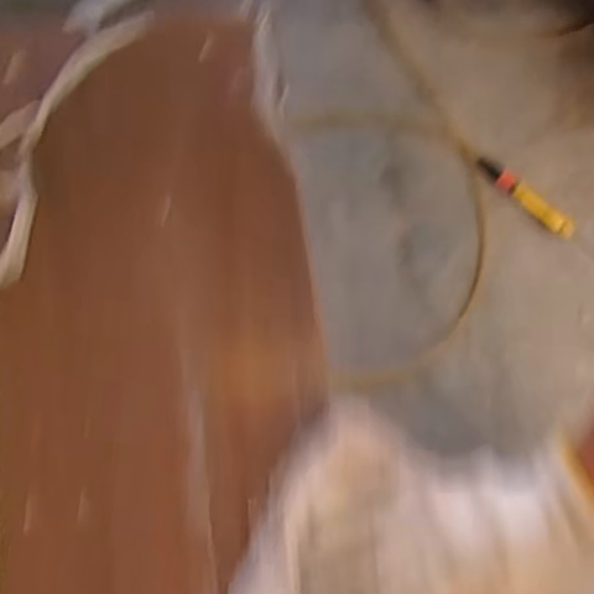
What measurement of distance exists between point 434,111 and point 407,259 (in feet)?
0.907

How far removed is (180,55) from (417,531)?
37.7cm

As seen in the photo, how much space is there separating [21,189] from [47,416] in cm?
16.2

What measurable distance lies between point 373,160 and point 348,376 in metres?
0.396

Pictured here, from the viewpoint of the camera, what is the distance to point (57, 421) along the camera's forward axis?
514 millimetres

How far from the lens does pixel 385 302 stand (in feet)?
4.232

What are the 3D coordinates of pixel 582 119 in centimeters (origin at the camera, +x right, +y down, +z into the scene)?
(51.1, -31.8, 138.1)

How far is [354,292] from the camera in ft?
4.231

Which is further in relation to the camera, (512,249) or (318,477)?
(512,249)

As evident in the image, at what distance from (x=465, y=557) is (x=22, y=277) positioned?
346 millimetres

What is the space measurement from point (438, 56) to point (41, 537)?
115.7cm

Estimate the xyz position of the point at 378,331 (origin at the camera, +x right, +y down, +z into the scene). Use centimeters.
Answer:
(13.4, 5.6, 126.5)

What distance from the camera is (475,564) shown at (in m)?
0.443

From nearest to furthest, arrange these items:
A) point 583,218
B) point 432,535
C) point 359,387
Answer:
point 432,535 < point 359,387 < point 583,218

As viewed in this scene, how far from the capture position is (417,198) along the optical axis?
1351 mm

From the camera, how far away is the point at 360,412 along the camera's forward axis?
19.85 inches

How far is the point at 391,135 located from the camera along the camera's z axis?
136.7 centimetres

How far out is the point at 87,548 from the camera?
49.3cm

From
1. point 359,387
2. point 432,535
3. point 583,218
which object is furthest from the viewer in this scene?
point 583,218

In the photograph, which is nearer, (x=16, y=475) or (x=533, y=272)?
(x=16, y=475)

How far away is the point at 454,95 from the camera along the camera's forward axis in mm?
1380

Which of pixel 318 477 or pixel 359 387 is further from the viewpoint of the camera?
pixel 359 387

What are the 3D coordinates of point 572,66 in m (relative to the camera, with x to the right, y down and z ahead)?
(0.496, -0.416, 1.390)
